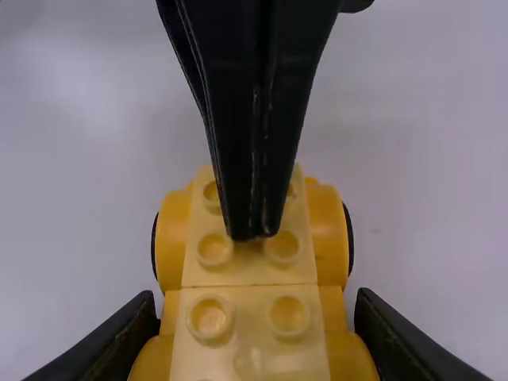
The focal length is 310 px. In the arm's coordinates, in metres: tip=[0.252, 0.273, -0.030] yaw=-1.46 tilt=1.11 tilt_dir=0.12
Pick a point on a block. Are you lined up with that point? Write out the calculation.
Block: at (258, 332)
Where the gripper would land, going straight down: (257, 308)
Gap right in the image ≈ 0.000 m
Gap up in the image ≈ -0.014 m
Image right, in the arm's axes = (cos(yaw), sin(yaw)) = (cos(-1.46), sin(-1.46)) = (0.111, -0.994)
Image up, in the arm's axes = (-sin(yaw), cos(yaw)) = (0.994, 0.111)
Move = gap right · image right + gap up · image up = 0.000 · (0.111, -0.994) + (-0.014) · (0.994, 0.111) = (-0.014, -0.002) m
New position = tip + move = (0.252, 0.273) + (-0.014, -0.002) = (0.238, 0.271) m
Length of the move = √((-0.014)² + (-0.002)²) = 0.014 m
Lined up (within 0.02 m)? 0.014 < 0.02, so yes
